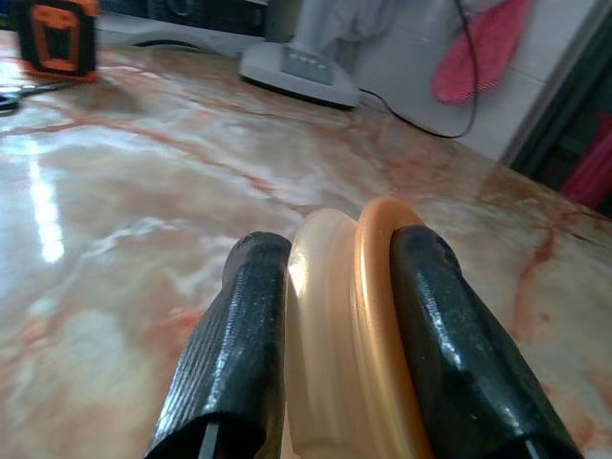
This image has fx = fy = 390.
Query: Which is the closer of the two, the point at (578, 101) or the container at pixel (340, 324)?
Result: container at pixel (340, 324)
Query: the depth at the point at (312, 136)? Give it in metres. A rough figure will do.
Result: 0.54
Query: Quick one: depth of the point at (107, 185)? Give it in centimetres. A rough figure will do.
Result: 31
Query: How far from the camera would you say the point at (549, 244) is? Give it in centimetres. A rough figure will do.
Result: 48
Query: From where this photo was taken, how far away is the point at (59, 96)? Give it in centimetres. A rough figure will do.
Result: 41
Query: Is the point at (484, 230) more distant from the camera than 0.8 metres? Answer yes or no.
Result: No.
